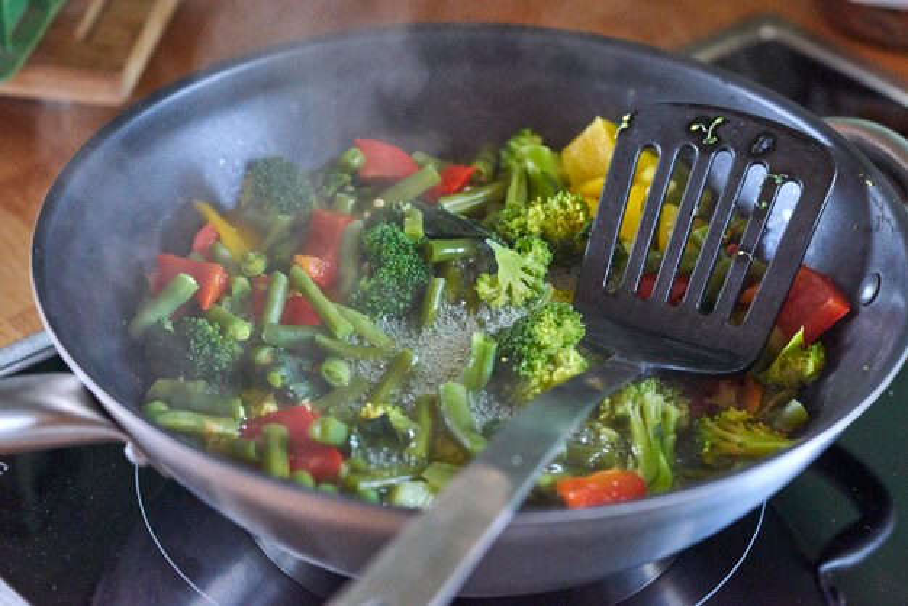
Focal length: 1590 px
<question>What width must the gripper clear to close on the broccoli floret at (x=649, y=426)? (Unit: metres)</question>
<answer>roughly 0.028 metres</answer>
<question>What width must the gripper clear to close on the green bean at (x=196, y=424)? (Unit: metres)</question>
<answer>roughly 0.007 metres</answer>
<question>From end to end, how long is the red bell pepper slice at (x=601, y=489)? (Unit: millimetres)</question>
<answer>Probably 27 millimetres.</answer>
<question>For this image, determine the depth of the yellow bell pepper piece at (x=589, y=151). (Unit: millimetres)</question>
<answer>The depth is 623 millimetres.</answer>
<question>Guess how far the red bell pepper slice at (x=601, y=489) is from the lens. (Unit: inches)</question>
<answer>It's 19.2 inches away.</answer>
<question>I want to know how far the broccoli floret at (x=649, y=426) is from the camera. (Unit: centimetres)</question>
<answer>The depth is 51.5 centimetres.</answer>
